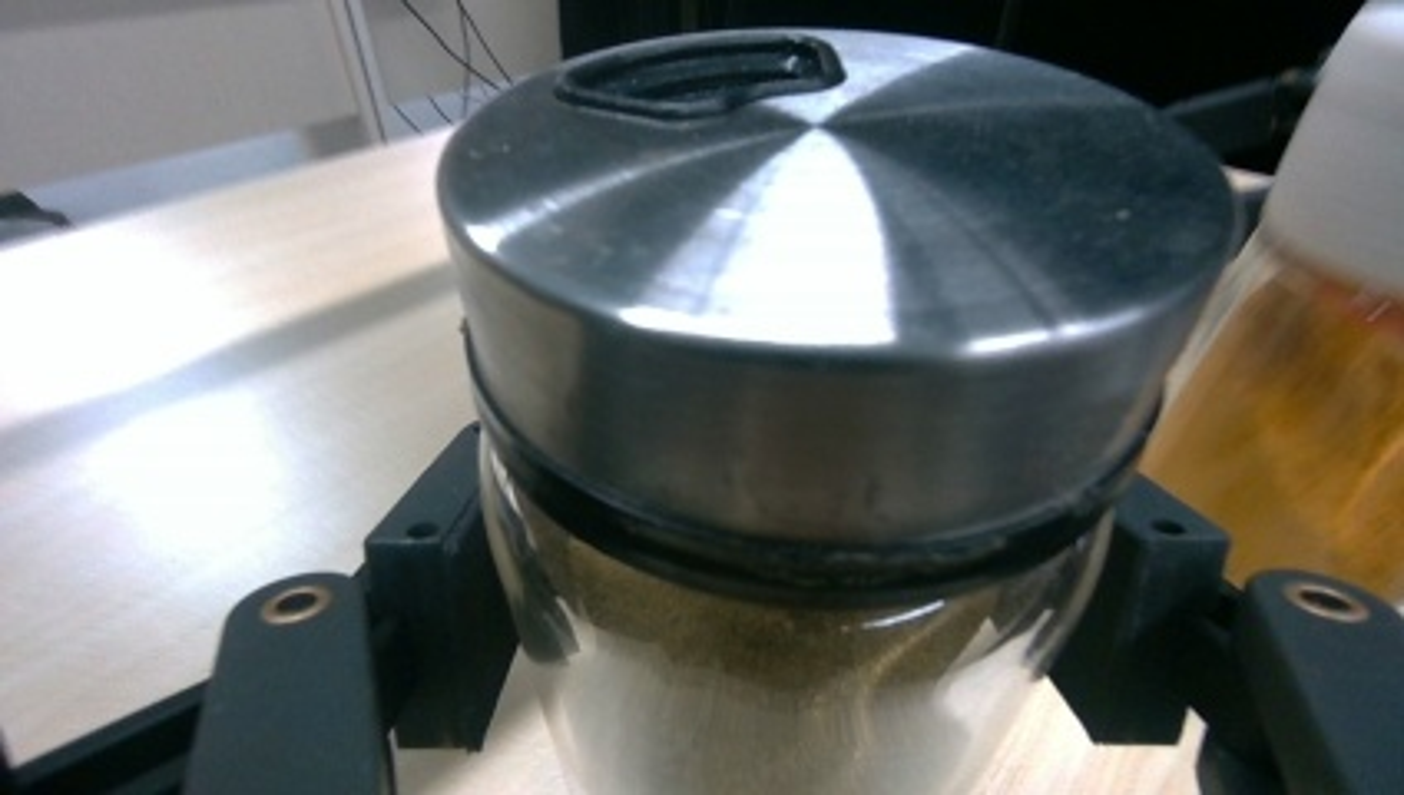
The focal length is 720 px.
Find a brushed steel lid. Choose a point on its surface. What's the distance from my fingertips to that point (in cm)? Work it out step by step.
Where the fingertips would meet: at (767, 439), depth ≈ 11.2 cm
Brushed steel lid: at (839, 253), depth ≈ 5.2 cm
Ahead = object depth − fingertip depth = 5.2 − 11.2 = -6.0 cm
Right of the fingertips ≈ 0.0 cm
Down from the fingertips ≈ -1.7 cm
Straight-line distance = √(ahead² + right² + down²) = √((-6.0)² + 0.0² + (-1.7)²) = 6.2 cm
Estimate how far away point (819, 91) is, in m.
0.075
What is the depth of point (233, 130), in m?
1.451
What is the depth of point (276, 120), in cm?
149.5
